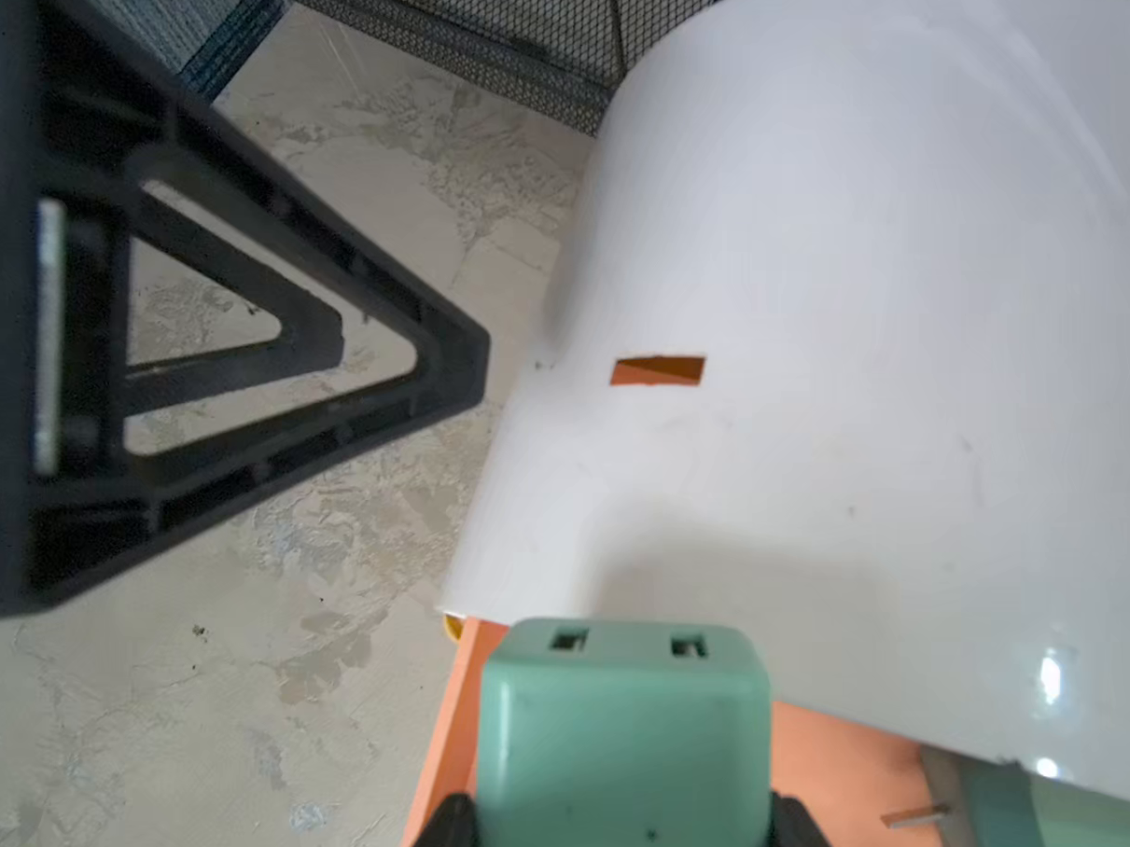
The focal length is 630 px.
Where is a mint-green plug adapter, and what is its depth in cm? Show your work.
Location: (622, 708)
Edge pixels: (477, 815), (768, 826)
Apparent span = sqrt((768 - 477)^2 + (826 - 815)^2) = 291 px
Actual span ≈ 3.9 cm
Distance = focal length * actual span / apparent span = 630 * 3.9 / 291 = 8.4 cm
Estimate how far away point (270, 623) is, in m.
0.377
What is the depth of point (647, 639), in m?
0.091
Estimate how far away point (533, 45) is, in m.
0.433
